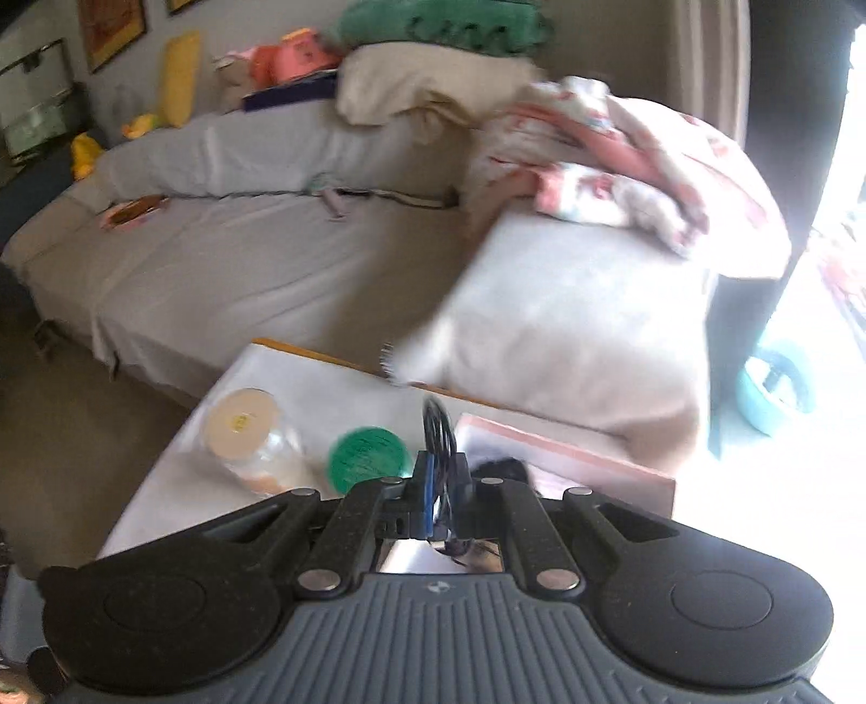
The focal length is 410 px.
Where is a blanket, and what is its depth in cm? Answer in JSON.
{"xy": [663, 172], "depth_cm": 35.6}
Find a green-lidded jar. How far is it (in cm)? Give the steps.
Position in the image: (368, 453)
Edge pixels: (328, 467), (405, 446)
Size in pixels = sqrt((405 - 328)^2 + (467 - 446)^2) = 80 px
Physical size: about 6.4 cm
Depth = focal length * physical size / size in pixels = 410 * 6.4 / 80 = 32.8 cm
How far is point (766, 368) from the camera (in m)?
1.01
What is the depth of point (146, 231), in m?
1.04
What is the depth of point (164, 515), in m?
0.36
